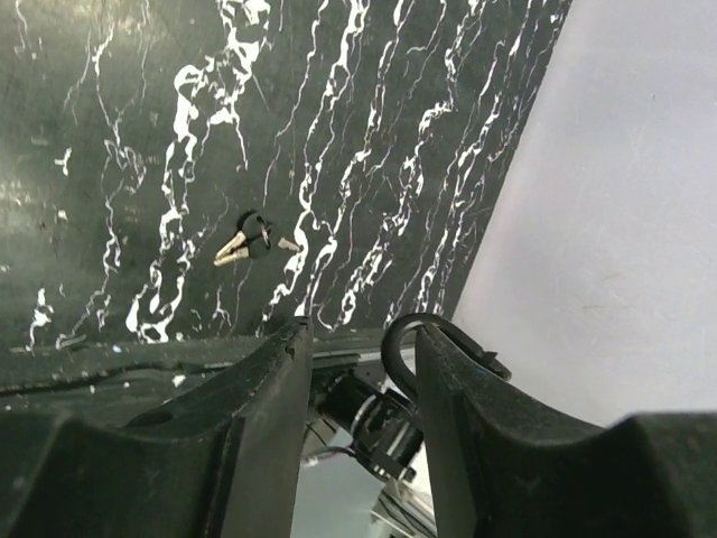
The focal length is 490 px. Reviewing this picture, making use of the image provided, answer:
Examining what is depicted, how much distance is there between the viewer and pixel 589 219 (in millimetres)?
692

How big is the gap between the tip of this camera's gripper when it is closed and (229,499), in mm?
88

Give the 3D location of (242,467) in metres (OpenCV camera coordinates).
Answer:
(-0.017, 0.029, 0.071)

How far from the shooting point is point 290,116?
0.42 meters

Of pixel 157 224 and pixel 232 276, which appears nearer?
pixel 157 224

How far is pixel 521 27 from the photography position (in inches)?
24.63

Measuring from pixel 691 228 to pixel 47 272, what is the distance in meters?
0.70

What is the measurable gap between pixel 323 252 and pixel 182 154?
0.19 m

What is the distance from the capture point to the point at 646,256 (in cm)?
64.2

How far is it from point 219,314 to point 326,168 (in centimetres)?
16.9

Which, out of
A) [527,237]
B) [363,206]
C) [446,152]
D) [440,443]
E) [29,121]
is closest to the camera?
[440,443]

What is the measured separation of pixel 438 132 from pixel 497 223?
0.801 feet

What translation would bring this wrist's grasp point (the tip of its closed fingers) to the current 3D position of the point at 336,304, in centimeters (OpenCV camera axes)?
(-2.5, 2.1, 40.7)

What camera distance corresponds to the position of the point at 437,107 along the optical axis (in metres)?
0.56

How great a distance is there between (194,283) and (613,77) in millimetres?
640

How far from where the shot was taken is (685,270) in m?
0.61

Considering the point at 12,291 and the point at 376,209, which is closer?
the point at 12,291

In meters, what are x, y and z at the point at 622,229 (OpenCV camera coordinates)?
(0.368, -0.055, 0.664)

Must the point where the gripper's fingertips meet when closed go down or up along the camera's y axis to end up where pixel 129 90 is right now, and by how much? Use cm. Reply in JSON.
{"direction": "up", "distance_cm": 13.5}

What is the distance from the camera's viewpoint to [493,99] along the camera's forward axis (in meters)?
0.64

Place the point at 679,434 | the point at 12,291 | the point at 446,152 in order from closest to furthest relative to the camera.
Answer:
the point at 679,434, the point at 12,291, the point at 446,152

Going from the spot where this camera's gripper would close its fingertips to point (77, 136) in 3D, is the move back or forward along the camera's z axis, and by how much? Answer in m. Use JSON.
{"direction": "forward", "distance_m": 0.156}

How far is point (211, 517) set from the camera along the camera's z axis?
0.06 meters

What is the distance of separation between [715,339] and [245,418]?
695mm

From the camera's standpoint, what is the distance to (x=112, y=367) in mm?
386

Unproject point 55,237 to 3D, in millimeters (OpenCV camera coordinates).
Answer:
(-197, -21, 317)
